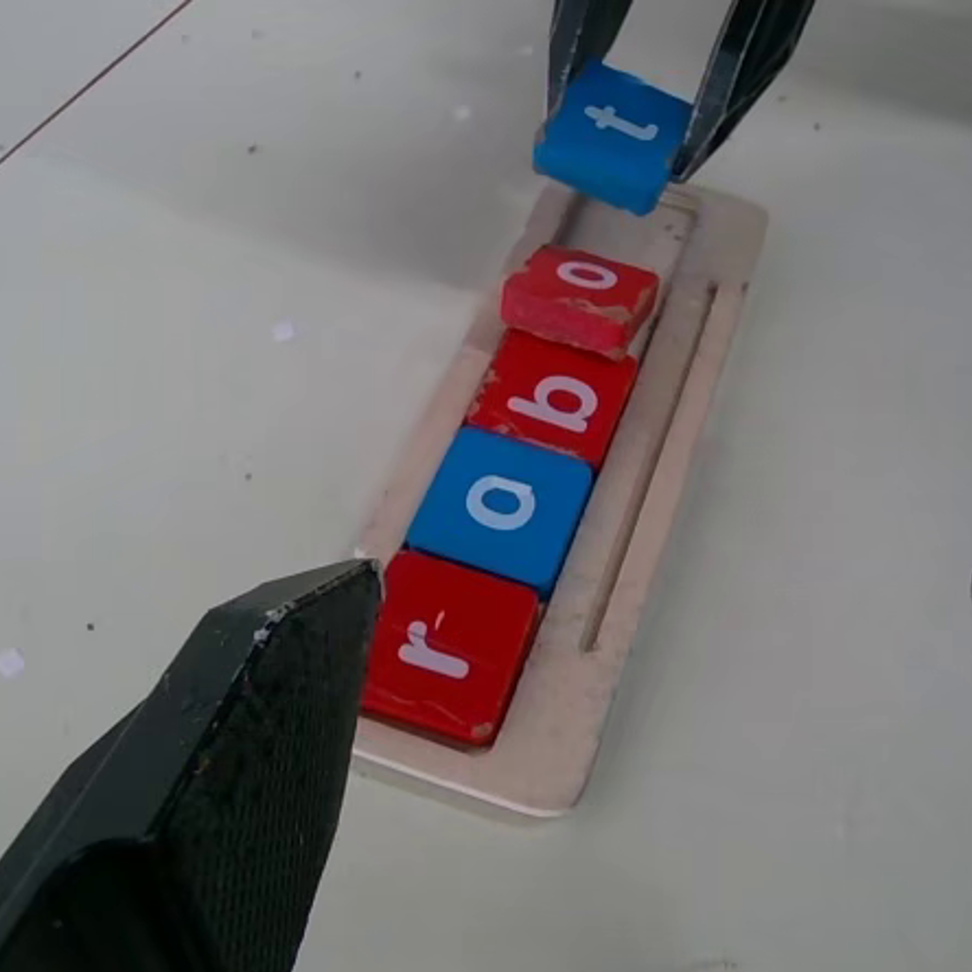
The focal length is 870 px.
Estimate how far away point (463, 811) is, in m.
0.160
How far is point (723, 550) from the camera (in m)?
0.192
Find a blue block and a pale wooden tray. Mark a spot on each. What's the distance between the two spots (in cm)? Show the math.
Blue block: pixel (609, 143), depth ≈ 19.7 cm
Pale wooden tray: pixel (701, 239), depth ≈ 22.6 cm
Offset in the image plane ≈ 2.7 cm
Depth offset = 22.6 − 19.7 = 2.9 cm
Straight-line distance = √(offset in the image plane² + depth offset²) = √(2.7² + 2.9²) = 4.0 cm
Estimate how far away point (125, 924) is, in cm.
5.8
